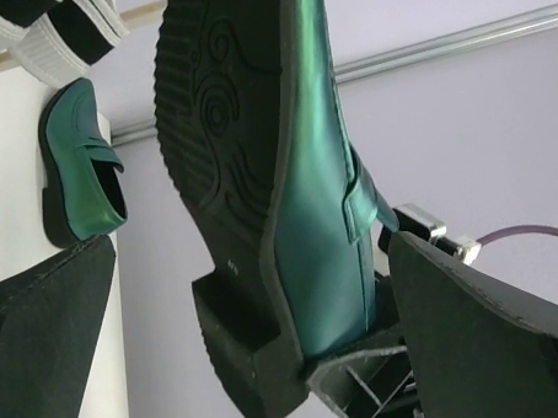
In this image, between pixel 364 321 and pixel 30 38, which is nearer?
pixel 364 321

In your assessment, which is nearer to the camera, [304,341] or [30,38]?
[304,341]

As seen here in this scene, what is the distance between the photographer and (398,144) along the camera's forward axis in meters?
0.893

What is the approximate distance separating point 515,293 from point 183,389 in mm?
831

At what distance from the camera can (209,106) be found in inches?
8.06

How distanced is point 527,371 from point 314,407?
0.783 metres

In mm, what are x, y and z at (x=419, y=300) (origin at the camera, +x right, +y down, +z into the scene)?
(36, 23, 126)

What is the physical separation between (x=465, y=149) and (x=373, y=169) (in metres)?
0.164

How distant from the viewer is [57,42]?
336 mm

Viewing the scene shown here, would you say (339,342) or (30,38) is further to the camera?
(30,38)

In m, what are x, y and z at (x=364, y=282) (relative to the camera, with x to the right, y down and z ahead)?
(0.045, 0.039, 0.264)

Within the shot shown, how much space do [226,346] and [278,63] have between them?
173 mm

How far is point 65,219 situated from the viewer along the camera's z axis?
0.664 metres

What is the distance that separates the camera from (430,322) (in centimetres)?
11.8

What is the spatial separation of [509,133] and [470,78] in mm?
129

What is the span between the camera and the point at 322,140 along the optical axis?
19.1 centimetres

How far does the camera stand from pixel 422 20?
0.872 metres

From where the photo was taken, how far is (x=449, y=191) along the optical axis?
85.3 cm

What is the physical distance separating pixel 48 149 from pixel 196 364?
17.45 inches

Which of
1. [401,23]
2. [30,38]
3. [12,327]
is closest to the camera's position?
[12,327]

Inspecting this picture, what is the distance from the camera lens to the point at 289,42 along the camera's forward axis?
0.166 meters

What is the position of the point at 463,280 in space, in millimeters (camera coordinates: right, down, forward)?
(39, 15, 105)

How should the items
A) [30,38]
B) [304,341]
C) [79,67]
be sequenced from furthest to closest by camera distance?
[79,67] → [30,38] → [304,341]
